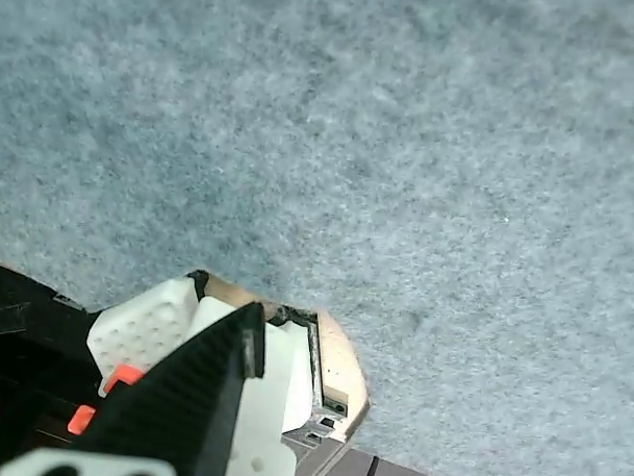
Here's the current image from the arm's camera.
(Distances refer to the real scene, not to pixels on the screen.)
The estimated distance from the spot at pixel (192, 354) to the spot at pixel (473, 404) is 17.1 centimeters.
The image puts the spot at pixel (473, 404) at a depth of 23.2 centimeters.
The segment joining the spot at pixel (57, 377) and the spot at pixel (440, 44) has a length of 24.3 centimeters.
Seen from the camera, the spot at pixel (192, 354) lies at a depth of 10.8 centimeters.
